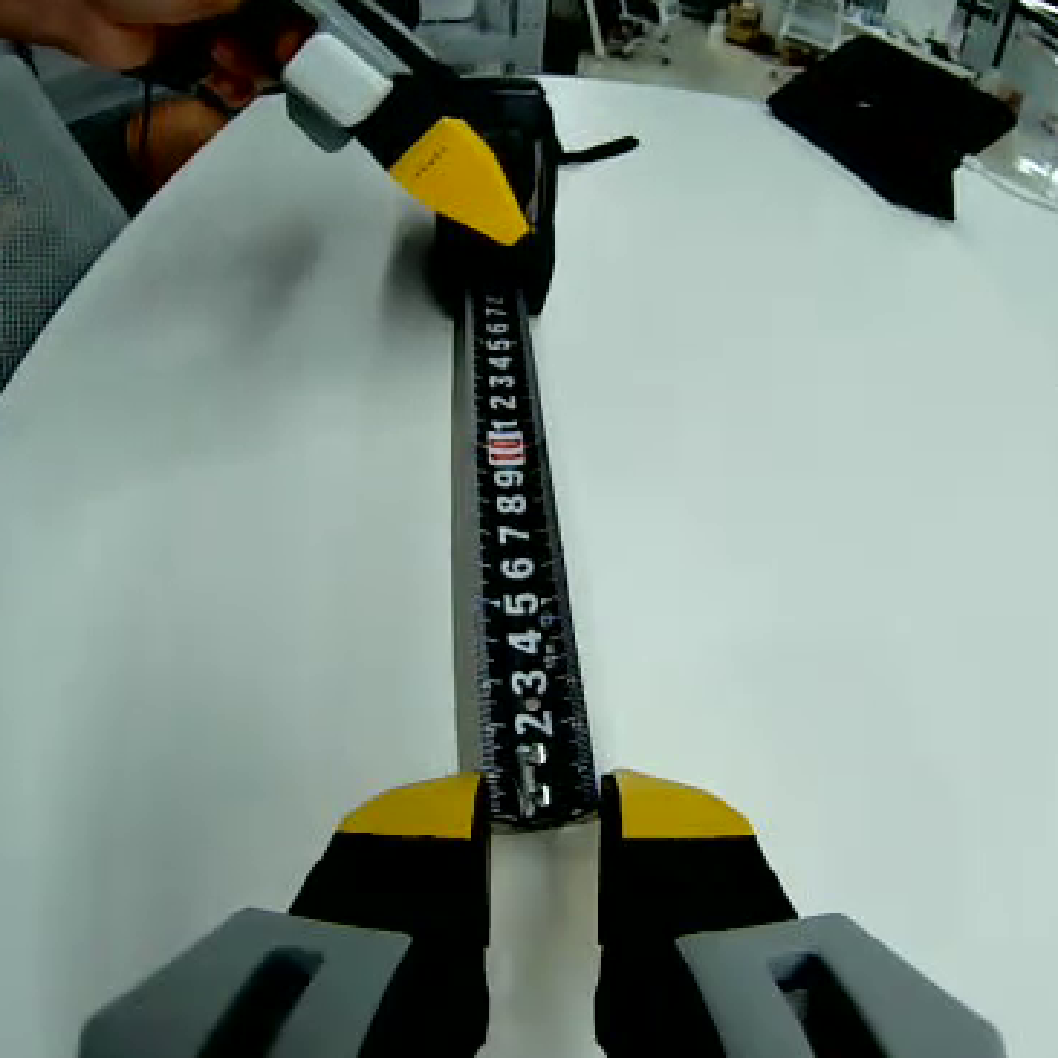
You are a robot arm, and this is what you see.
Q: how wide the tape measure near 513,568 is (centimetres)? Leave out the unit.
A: 2.3
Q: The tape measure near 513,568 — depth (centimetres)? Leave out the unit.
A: 14.3
